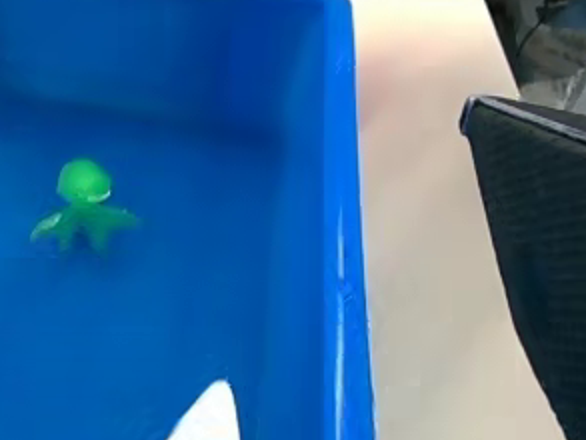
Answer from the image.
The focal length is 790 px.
Quick one: how much further out is the spot at pixel <323, 51> than the spot at pixel <229, 375>? No need to be exact. Say it as you would aloud. Five centimetres.
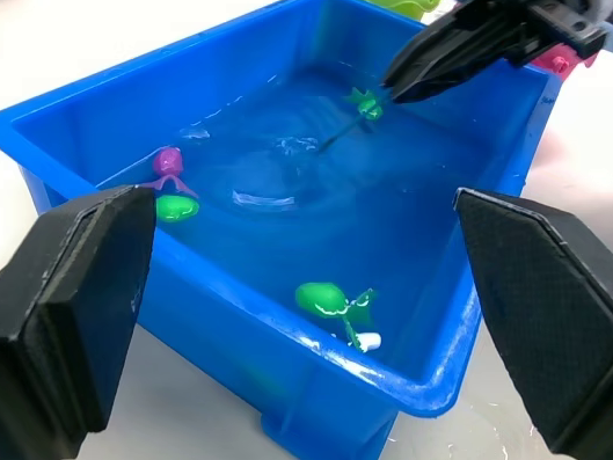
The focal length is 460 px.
Quick one: how much further out is the spot at pixel <540, 12> than the spot at pixel <46, 432>? No need to be exact. Say it as you would aloud. Sixteen centimetres.
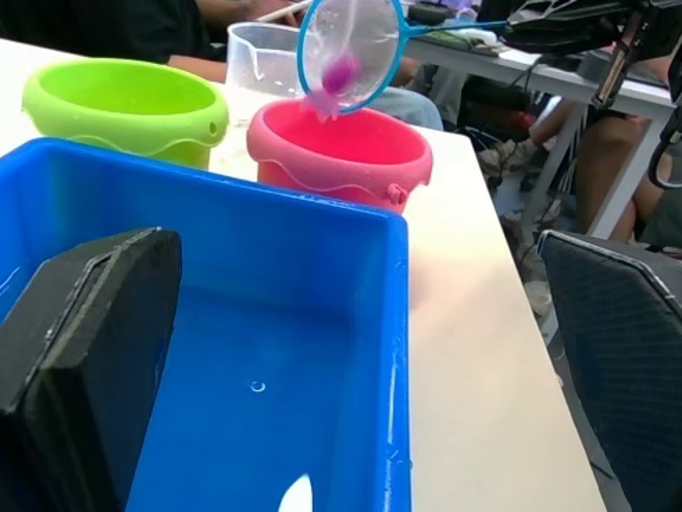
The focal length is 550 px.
Quick one: how much further out is the spot at pixel <192, 29> than the spot at pixel <307, 473>? No need to be exact. Say it as you would aloud. Seventy-three centimetres.
